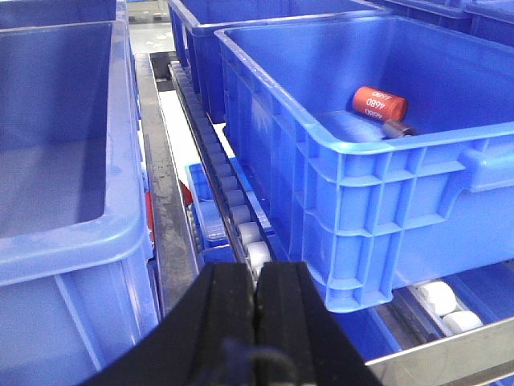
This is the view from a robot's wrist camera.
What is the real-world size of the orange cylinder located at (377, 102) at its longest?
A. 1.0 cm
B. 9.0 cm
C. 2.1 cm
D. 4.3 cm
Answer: B
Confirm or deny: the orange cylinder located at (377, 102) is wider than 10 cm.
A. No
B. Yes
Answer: A
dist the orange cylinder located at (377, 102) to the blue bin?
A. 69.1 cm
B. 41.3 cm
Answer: B
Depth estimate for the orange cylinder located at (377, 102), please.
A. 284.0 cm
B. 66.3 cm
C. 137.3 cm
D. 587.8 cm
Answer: B
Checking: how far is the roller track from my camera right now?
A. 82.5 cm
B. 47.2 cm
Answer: B
